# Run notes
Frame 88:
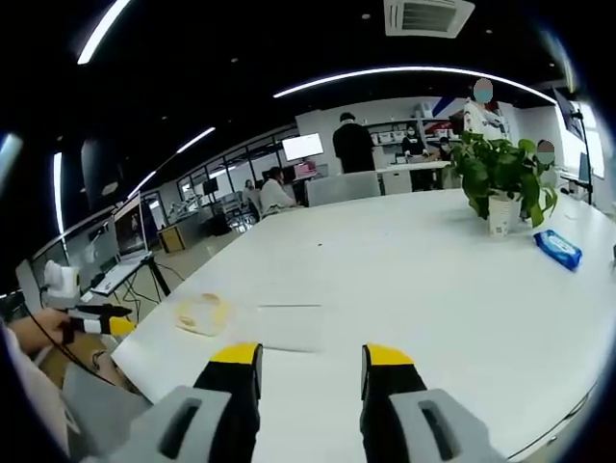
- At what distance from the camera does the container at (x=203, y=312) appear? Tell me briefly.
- Looks like 0.433 metres.
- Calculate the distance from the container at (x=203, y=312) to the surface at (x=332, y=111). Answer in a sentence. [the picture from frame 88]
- I'd say 5.408 metres.
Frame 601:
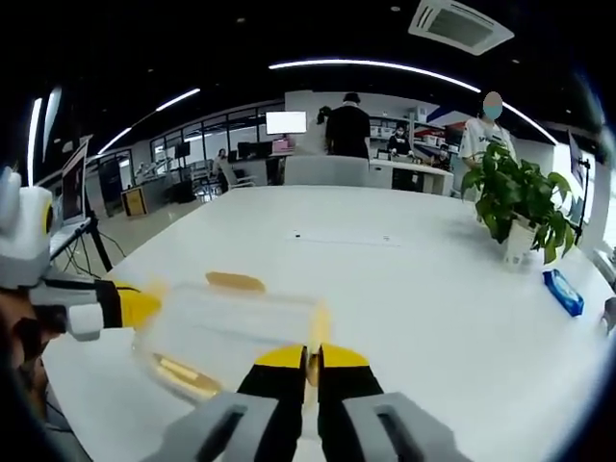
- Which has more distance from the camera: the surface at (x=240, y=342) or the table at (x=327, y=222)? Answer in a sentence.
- The table at (x=327, y=222) is more distant.
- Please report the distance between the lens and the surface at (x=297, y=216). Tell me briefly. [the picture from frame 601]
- Roughly 0.602 metres.
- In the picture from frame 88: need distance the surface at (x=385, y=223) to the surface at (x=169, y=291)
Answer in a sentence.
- My estimate is 1.015 metres.
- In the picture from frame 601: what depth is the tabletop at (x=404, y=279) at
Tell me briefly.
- Estimated at 0.318 metres.
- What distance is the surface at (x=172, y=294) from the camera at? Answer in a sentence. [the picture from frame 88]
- The camera is 0.573 metres from the surface at (x=172, y=294).
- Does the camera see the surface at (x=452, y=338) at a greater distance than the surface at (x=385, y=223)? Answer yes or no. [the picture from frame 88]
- No
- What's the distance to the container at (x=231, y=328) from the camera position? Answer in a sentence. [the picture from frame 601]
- It's 0.222 metres away.
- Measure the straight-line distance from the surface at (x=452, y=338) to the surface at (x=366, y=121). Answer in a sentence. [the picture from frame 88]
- I'd say 5.313 metres.
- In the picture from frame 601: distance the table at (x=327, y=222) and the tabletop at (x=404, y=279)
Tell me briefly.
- Looks like 0.288 metres.
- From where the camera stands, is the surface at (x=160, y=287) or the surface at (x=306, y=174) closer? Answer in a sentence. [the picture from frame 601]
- The surface at (x=160, y=287) is closer to the camera.
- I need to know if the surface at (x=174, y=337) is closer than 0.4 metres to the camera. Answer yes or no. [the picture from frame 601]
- Yes
